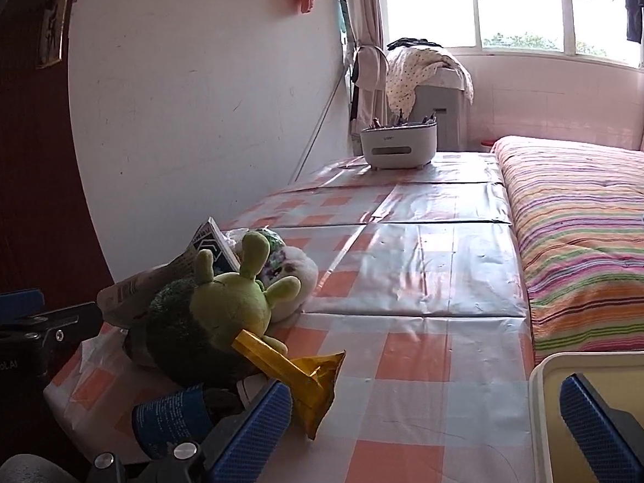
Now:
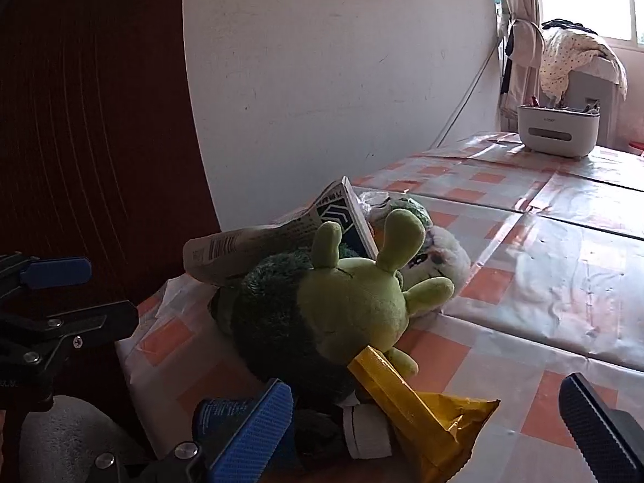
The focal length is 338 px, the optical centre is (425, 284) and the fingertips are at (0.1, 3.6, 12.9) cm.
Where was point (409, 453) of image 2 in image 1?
[290, 404]
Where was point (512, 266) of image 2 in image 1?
[357, 266]
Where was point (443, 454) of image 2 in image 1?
[313, 396]
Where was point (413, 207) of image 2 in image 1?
[266, 233]
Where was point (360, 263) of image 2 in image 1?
[229, 275]
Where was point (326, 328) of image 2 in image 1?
[213, 325]
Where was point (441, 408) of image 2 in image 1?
[304, 365]
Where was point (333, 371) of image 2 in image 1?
[226, 359]
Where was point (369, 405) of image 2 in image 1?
[255, 375]
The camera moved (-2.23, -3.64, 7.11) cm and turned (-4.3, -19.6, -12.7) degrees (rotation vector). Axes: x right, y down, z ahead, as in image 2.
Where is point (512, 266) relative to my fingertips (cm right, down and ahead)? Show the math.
Same point in image 1: (357, 266)
Lens distortion: too large to triangulate
Depth ≈ 33.7 cm
Right of the camera ≈ 8.9 cm
Down from the camera ≈ -1.8 cm
Offset = (right, down, depth) − fingertips = (8.9, -1.8, 33.7) − (0.1, 3.6, 12.9) = (8.8, -5.4, 20.8) cm
Would the fingertips close on that exact spot? no
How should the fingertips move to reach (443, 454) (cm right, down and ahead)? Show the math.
Same point in image 1: (313, 396)
Lens distortion: too large to triangulate
Depth ≈ 15.1 cm
Right of the camera ≈ 0.9 cm
Down from the camera ≈ 8.4 cm
Offset = (right, down, depth) − fingertips = (0.9, 8.4, 15.1) − (0.1, 3.6, 12.9) = (0.8, 4.8, 2.2) cm
Would the fingertips close on that exact spot? no
